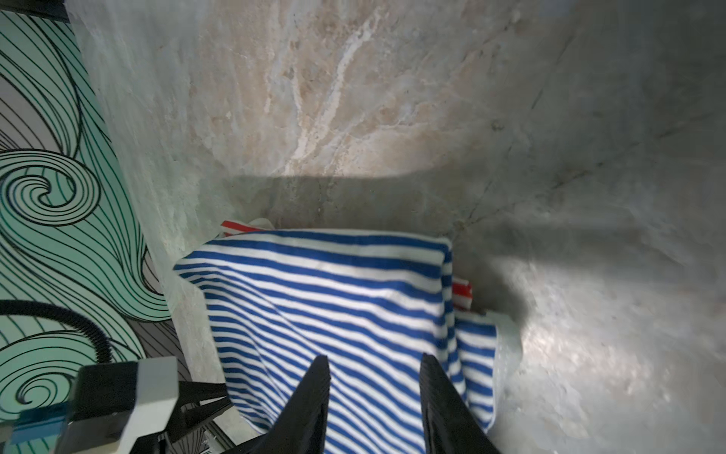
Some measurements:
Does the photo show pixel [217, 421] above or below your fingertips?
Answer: In the photo, pixel [217, 421] is below the fingertips.
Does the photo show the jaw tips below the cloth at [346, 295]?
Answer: Yes.
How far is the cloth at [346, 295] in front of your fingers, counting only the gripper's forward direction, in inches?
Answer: 1.8 in ahead.
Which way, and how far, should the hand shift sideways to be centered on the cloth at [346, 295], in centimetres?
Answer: Probably 1.2 cm to the left.
